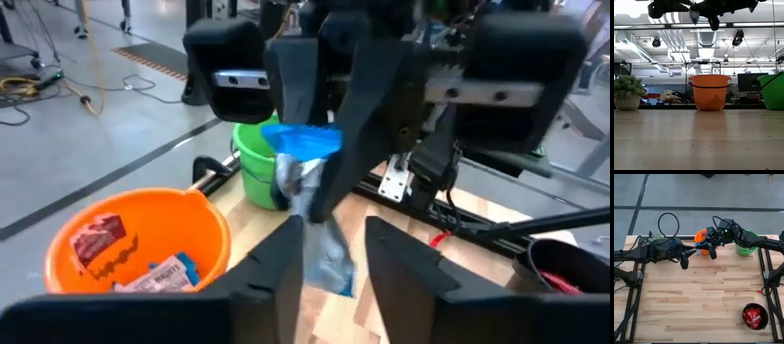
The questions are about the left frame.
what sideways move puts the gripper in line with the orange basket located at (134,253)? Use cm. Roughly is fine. left: 24 cm
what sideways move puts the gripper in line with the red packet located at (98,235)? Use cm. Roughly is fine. left: 25 cm
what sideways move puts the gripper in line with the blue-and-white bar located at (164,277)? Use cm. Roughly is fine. left: 19 cm
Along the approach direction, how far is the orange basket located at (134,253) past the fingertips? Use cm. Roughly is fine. approx. 24 cm
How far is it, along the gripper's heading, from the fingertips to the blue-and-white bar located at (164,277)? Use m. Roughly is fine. approx. 0.22 m
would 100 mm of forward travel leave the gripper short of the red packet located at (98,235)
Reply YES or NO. YES
